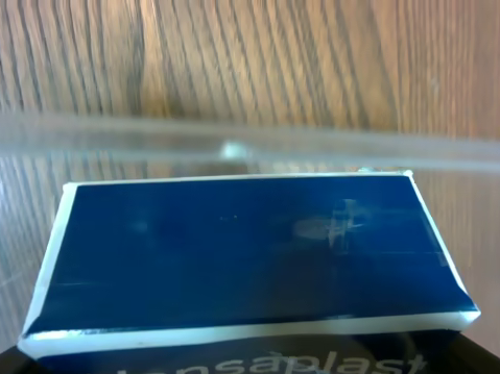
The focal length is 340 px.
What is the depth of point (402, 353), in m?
0.06
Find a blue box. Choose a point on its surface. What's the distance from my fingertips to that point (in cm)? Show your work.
Where the fingertips would meet: pixel (243, 310), depth: about 9.5 cm
Blue box: pixel (262, 274), depth: about 6.1 cm
Forward = object depth - fingertip depth = 6.1 - 9.5 = -3.4 cm
Right of the fingertips: about 0.3 cm
Down from the fingertips: about -1.9 cm
Total distance = sqrt(forward^2 + right^2 + down^2) = sqrt((-3.4)^2 + 0.3^2 + (-1.9)^2) = 3.9 cm
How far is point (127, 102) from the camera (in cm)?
13.9
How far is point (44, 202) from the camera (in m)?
0.14
